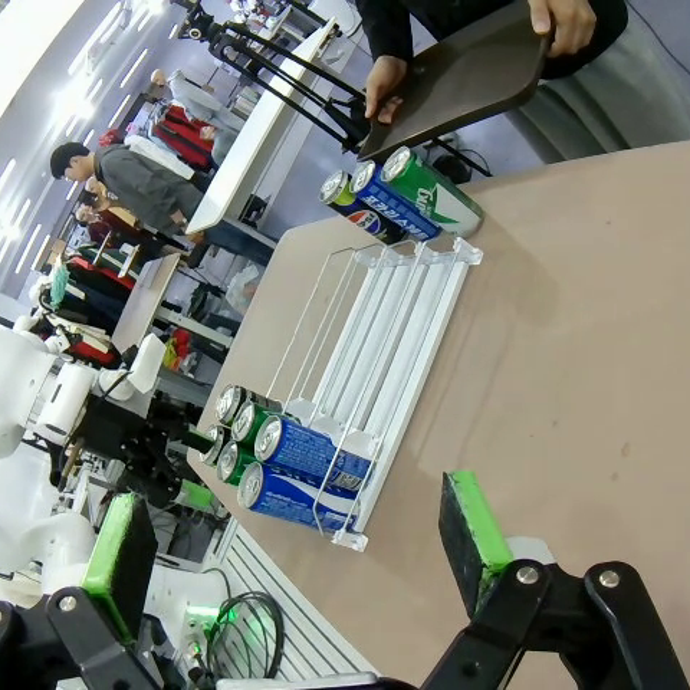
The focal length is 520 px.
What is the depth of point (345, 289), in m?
0.842
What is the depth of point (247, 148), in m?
2.103
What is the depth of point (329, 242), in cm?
97.3
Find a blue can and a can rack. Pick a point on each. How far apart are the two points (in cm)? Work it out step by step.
Blue can: at (367, 186), depth ≈ 63.8 cm
Can rack: at (361, 403), depth ≈ 67.0 cm
Gap across the image ≈ 27.6 cm
Depth gap = 67.0 - 63.8 = 3.2 cm
Total distance = sqrt(gap across the image^2 + depth gap^2) = sqrt(27.6^2 + 3.2^2) = 27.8 cm
